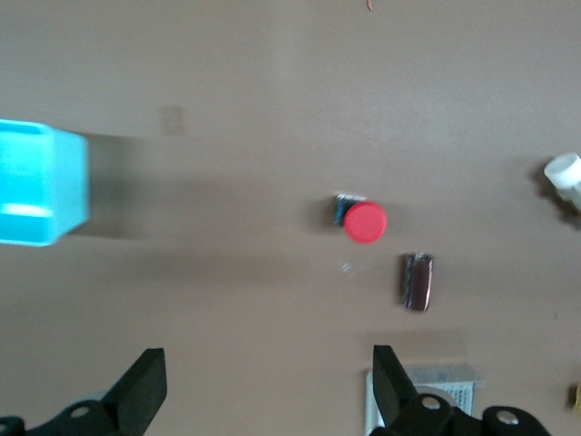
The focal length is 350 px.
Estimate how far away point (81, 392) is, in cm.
42.1
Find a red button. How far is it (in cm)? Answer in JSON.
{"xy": [366, 218], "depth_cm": 31.5}
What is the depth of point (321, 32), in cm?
35.2
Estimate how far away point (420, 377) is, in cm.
41.2
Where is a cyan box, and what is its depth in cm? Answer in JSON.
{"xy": [53, 202], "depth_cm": 31.4}
